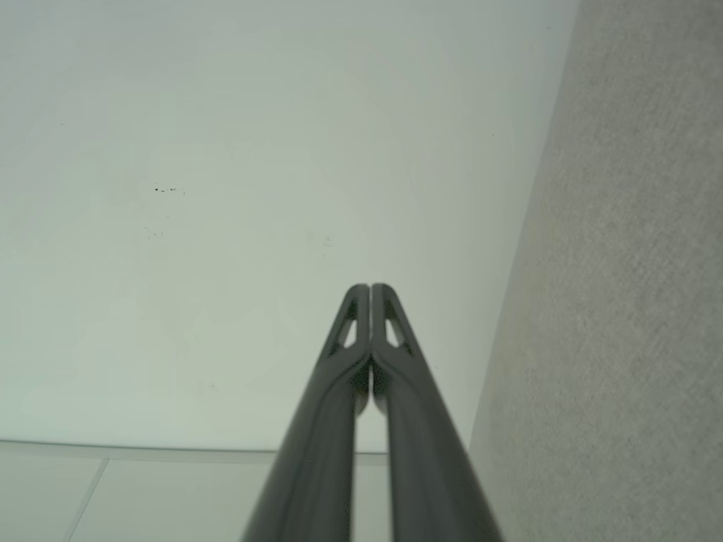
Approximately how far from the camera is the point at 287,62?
0.441m

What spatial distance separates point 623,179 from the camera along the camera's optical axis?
21.5cm

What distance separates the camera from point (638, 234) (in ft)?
0.665

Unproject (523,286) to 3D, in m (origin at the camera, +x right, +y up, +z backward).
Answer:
(0.152, -0.015, -0.368)

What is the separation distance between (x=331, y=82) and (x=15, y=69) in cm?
36.9

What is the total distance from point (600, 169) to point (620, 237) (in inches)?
1.88

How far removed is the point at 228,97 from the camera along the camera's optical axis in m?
0.457

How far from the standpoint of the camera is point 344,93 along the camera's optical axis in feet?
1.489

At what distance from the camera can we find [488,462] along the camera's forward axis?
0.477 m

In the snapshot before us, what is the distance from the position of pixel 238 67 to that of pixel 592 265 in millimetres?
414

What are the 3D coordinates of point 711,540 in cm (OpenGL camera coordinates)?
(14.5, -11.2, -15.2)

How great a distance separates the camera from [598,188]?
23.9 centimetres

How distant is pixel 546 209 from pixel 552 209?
1.4 cm

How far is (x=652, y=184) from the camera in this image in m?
0.192

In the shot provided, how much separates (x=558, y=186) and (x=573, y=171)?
0.024m

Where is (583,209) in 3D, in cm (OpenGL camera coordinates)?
(14.7, 4.1, -25.8)

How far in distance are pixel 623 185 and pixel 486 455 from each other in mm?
390

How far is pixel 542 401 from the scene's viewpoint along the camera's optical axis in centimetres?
31.7
